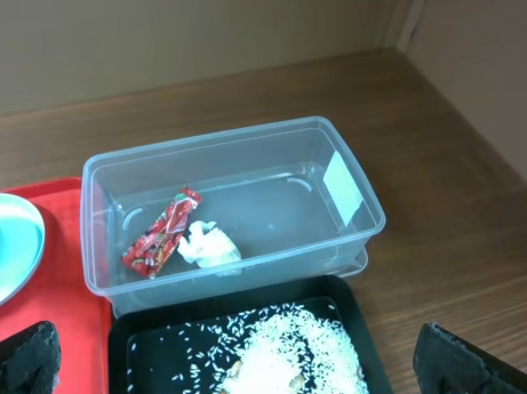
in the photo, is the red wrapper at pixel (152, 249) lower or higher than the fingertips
Higher.
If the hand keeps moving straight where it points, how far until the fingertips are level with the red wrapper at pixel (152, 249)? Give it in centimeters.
About 32.5 centimeters.
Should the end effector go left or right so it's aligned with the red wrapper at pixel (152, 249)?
Left.
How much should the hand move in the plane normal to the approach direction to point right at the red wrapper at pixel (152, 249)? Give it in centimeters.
Left 10.7 centimeters, down 17.3 centimeters.
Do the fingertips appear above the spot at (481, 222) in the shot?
No.
